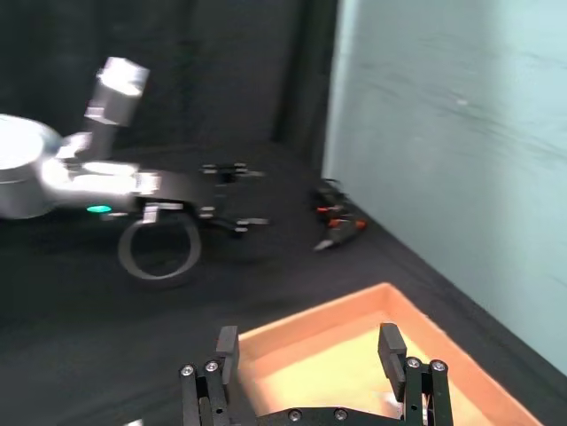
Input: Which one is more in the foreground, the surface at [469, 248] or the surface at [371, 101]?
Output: surface at [469, 248]
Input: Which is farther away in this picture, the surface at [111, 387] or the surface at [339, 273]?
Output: surface at [339, 273]
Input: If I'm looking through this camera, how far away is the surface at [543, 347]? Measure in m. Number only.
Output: 0.670
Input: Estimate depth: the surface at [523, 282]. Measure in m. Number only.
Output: 0.685
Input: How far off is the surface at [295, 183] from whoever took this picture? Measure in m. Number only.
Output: 0.717
